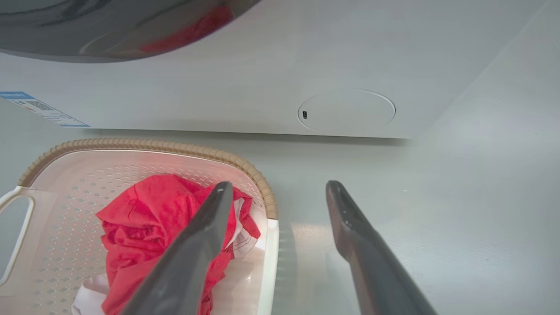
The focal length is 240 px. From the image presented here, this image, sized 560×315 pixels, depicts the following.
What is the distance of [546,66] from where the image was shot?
32.9 cm

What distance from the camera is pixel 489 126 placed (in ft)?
1.03

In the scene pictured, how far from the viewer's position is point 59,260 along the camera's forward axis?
252mm

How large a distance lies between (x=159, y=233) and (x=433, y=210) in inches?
12.68

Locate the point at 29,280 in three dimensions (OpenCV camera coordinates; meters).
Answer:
(-0.258, 0.125, 0.226)

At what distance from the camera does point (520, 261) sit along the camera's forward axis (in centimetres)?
24.4

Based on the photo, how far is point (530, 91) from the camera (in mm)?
320

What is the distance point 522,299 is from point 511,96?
0.27 m

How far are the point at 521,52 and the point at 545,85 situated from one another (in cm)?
6.3

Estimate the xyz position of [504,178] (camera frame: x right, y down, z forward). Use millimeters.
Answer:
(284, 26, 284)

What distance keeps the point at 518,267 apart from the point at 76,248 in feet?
1.68

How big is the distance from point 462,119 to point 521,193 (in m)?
0.12

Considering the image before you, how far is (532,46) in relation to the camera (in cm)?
34.6

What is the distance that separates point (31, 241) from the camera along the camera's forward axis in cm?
23.5

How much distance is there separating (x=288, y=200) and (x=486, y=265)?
24.7 centimetres

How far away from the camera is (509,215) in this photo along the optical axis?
0.27 metres

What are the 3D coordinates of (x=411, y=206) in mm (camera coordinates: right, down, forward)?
(170, 63, 298)

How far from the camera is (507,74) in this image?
33.7 centimetres
